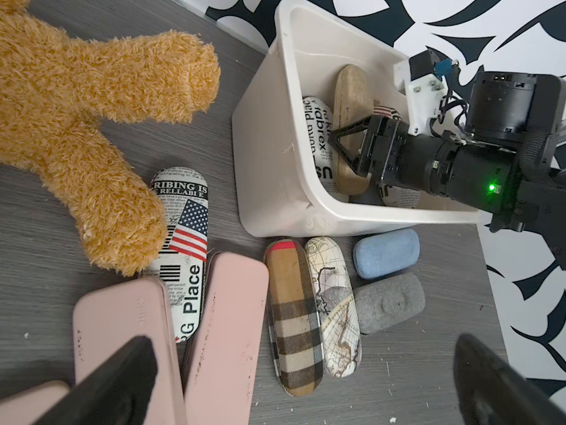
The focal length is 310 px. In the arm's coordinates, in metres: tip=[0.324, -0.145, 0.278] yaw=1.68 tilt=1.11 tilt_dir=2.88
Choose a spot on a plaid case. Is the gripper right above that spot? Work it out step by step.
Plaid case: at (295, 339)
Spot straight below the gripper: (124, 365)
Gap right in the picture ≈ 0.159 m
Gap up in the picture ≈ 0.024 m
Picture right, in the arm's axes = (cos(yaw), sin(yaw)) = (cos(1.68), sin(1.68)) = (-0.109, 0.994)
Picture up, in the arm's axes = (-sin(yaw), cos(yaw)) = (-0.994, -0.109)
Move = gap right × picture right + gap up × picture up = 0.159 × (-0.109, 0.994) + 0.024 × (-0.994, -0.109) = (-0.041, 0.155) m
Target = tip + move = (0.324, -0.145) + (-0.041, 0.155) = (0.283, 0.010) m
Distance to move = √((-0.041)² + 0.155²) = 0.160 m
Lined up (within 0.02 m)? 0.160 ≥ 0.02, so no
